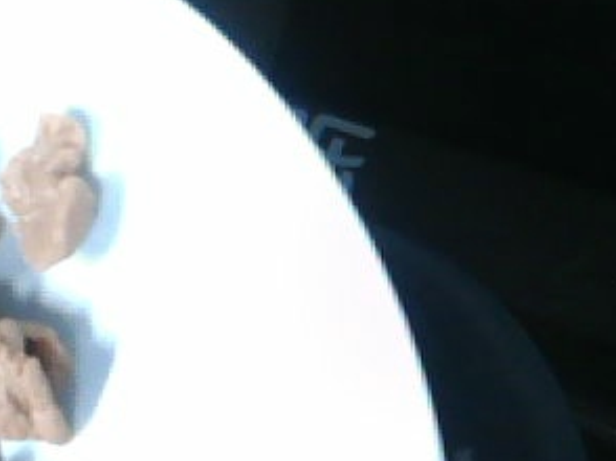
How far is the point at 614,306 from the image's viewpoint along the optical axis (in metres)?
0.18

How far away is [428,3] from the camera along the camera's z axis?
209mm

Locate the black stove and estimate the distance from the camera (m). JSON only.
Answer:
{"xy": [340, 149], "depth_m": 0.207}

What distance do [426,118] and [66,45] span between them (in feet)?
0.28

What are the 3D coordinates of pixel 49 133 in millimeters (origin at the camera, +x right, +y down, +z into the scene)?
(-34, -13, 141)

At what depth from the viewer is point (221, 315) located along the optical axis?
0.13m

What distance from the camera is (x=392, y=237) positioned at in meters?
0.20

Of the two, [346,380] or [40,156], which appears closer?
[346,380]

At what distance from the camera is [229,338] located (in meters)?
0.13

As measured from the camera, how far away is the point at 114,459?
14.2 centimetres

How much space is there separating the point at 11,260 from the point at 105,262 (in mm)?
16

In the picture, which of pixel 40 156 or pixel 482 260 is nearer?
pixel 40 156

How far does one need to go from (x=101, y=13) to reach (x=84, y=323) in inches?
1.62

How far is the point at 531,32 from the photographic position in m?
0.20

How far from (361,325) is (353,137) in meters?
0.09

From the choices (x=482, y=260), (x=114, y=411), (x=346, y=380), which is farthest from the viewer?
(x=482, y=260)

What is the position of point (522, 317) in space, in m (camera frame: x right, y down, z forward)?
(0.039, 0.016, 0.183)

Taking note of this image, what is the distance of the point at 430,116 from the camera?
0.20 metres
